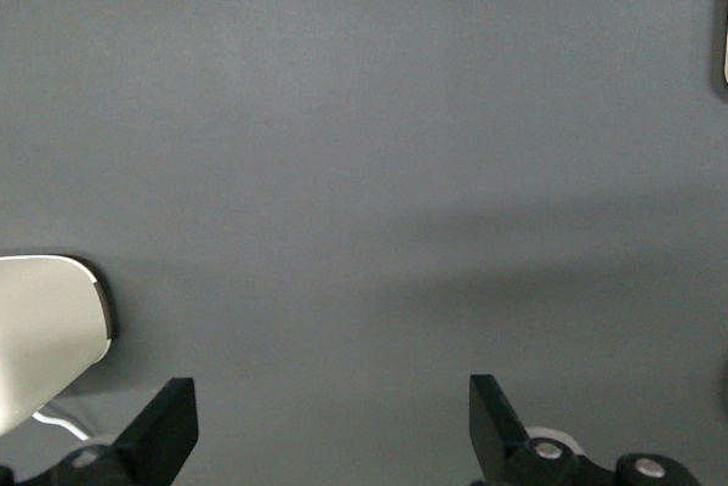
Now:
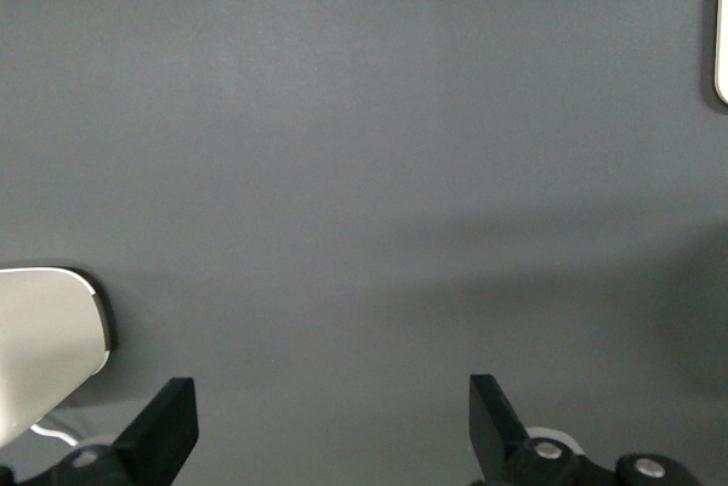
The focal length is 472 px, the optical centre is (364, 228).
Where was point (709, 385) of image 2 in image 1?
[711, 378]
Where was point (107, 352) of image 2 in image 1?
[108, 341]
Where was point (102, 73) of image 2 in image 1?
[103, 58]
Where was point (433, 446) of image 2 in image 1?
[435, 436]
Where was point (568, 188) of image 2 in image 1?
[574, 179]
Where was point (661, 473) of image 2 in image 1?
on the gripper
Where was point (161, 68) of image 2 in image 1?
[163, 54]
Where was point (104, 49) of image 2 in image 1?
[105, 34]
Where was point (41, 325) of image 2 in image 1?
[43, 313]
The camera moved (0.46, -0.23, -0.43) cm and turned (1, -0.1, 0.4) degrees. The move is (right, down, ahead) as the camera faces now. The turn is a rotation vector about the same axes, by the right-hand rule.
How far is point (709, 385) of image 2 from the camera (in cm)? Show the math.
Same point in image 1: (711, 378)
Lens distortion: small
Without the rotation = (711, 378) rotated by (-1, 0.1, -0.4) degrees = (715, 385)
Parallax in x = 715 - 709 = 6 px, too small to triangulate
Depth by eye ~ 53.5 cm
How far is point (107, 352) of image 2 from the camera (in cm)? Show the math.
Same point in image 1: (108, 341)
Lens distortion: small
Without the rotation = (108, 341) rotated by (-1, 0.1, -0.4) degrees = (109, 351)
Parallax in x = 109 - 107 = 2 px, too small to triangulate
Depth by eye ~ 54.3 cm
